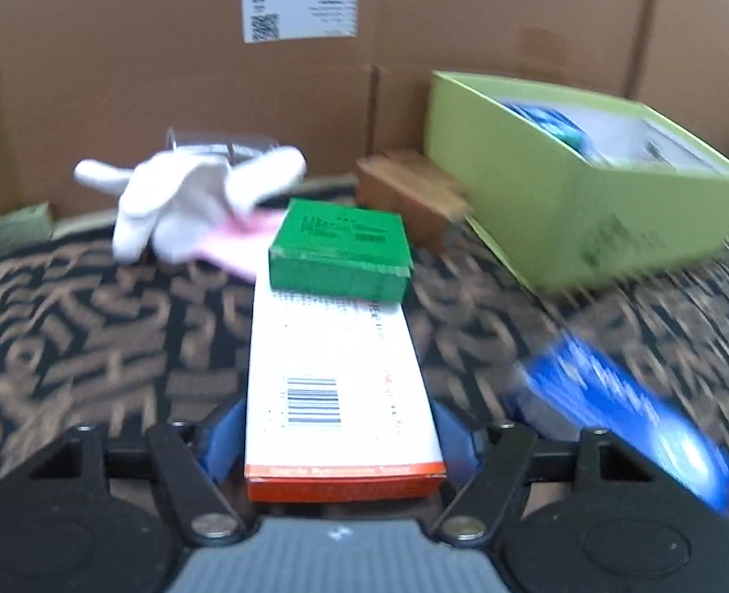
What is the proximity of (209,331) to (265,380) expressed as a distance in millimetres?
72

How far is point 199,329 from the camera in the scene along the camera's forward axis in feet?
0.65

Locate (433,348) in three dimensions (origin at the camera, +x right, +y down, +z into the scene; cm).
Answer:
(3.4, 2.5, 20.5)

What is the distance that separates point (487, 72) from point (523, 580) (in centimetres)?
38.1

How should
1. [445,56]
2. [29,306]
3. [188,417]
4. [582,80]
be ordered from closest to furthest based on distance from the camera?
[188,417]
[29,306]
[445,56]
[582,80]

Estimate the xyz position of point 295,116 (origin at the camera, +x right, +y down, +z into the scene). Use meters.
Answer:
(-0.051, -0.137, 0.301)

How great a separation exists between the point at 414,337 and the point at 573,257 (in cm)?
10.6

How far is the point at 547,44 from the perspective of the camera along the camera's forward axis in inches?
12.99

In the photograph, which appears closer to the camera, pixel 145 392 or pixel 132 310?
pixel 145 392

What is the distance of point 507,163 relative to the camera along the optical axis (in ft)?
0.80

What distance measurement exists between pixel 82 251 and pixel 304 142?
0.18 m

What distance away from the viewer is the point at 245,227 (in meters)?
0.25

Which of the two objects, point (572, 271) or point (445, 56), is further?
point (445, 56)

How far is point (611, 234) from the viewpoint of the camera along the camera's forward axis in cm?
21.9

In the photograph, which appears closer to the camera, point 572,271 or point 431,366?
point 431,366

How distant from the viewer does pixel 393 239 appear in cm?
19.3

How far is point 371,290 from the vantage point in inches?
7.07

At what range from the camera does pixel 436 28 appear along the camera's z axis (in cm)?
29.0

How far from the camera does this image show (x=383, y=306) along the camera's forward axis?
0.18 meters

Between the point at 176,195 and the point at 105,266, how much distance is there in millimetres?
65

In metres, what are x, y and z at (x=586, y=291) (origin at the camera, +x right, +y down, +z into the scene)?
(0.144, -0.003, 0.250)

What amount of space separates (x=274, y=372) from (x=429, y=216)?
0.15m

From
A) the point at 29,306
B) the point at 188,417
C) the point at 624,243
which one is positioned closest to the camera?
the point at 188,417
